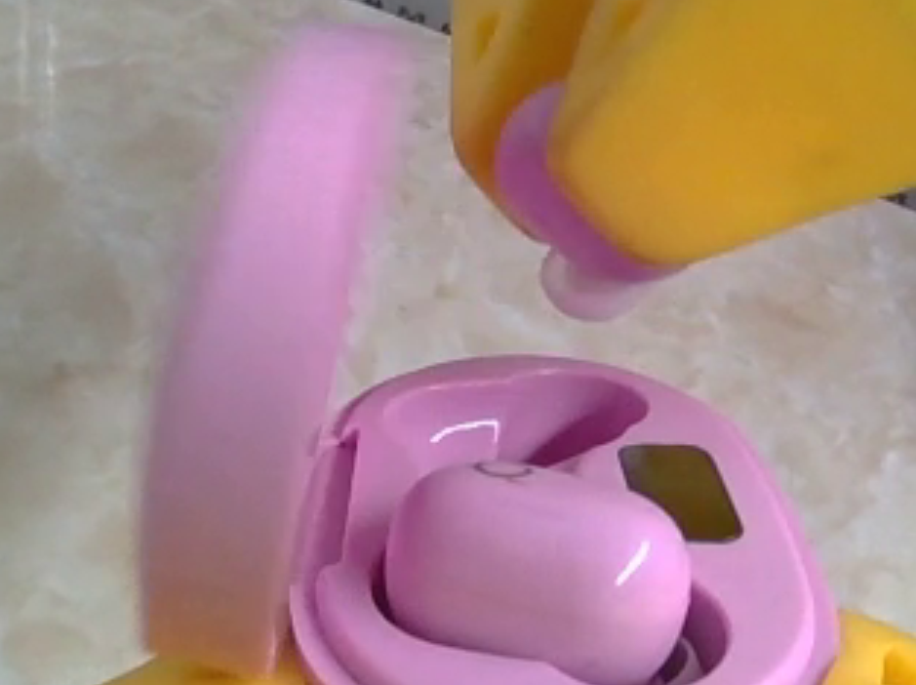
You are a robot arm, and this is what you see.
With image x growing to the right, if the target is the lid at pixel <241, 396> and the gripper is at the pink earbud at pixel <516, 563>, is the error (target x minus gripper x) positive or negative?
Answer: negative
Which object has less sideways clearance from the picture's left border, the pink earbud at pixel <516, 563> or the lid?
Answer: the lid
After mirroring the image top-to-bottom, which would appear higher, the lid or the pink earbud at pixel <516, 563>?
Answer: the pink earbud
